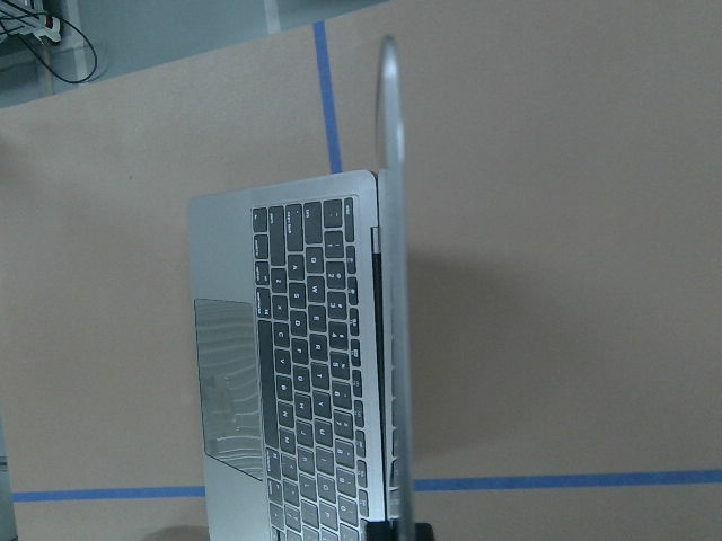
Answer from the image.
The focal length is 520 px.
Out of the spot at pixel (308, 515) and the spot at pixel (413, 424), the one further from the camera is the spot at pixel (413, 424).
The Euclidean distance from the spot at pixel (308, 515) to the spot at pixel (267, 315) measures 13 cm.
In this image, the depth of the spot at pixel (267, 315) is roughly 35 cm.
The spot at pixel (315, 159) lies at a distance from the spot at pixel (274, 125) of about 5 cm.
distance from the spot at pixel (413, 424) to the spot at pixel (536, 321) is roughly 13 cm
